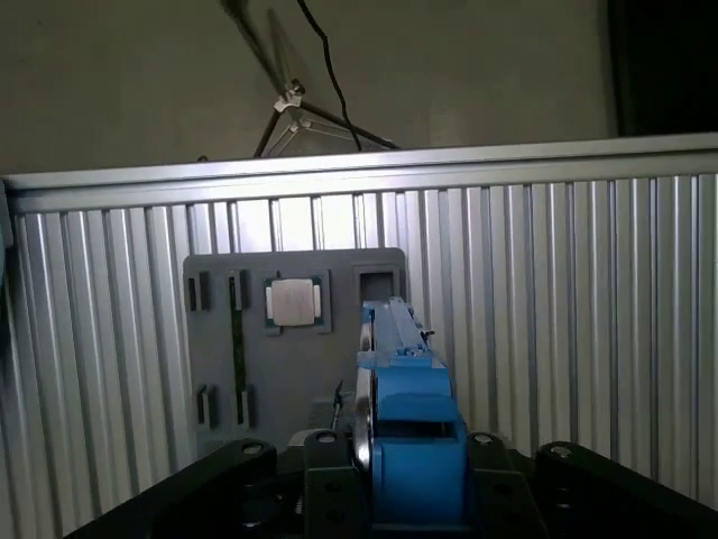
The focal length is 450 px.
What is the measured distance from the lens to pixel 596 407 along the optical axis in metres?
0.434

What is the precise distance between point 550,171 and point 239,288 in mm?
309

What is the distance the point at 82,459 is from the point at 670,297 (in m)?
0.592

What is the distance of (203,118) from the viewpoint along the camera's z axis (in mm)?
1220

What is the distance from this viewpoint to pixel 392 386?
119mm

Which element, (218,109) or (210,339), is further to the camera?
(218,109)

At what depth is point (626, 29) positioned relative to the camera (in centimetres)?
116.3

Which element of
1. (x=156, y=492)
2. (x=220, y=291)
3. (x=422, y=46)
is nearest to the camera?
(x=156, y=492)

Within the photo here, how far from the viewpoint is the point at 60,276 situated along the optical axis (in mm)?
416

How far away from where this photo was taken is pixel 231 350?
16.26 inches

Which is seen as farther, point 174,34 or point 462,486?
point 174,34

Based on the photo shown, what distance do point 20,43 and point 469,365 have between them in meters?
1.512

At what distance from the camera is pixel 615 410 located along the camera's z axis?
438mm

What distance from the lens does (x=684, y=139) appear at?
16.39 inches

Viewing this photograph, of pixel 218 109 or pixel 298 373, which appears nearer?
pixel 298 373

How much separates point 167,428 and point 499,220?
37.5 centimetres

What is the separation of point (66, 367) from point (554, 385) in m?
0.472

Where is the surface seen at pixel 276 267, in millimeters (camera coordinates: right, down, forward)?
(-75, -7, 410)

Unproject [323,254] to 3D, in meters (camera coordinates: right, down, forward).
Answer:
(-0.032, -0.020, 0.410)

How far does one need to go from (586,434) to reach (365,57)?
1.100 meters

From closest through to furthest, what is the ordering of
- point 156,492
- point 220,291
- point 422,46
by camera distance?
point 156,492 < point 220,291 < point 422,46

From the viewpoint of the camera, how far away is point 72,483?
16.80 inches

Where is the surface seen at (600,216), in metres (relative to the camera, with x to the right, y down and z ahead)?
(0.232, -0.057, 0.423)
